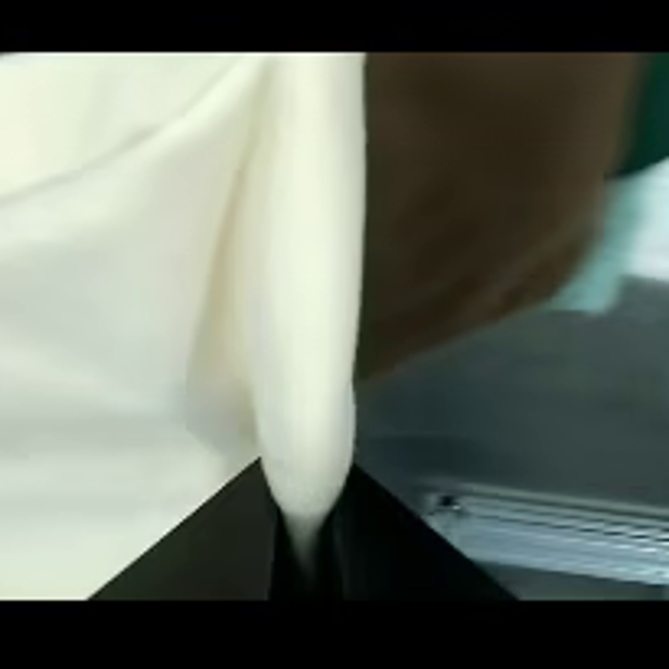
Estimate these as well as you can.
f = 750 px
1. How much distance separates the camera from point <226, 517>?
Roughly 0.147 meters from the viewpoint.
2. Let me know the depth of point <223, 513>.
It's roughly 0.148 meters from the lens.
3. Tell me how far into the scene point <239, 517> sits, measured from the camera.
Roughly 0.147 meters from the viewpoint.
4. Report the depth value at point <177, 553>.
0.130 meters from the camera.
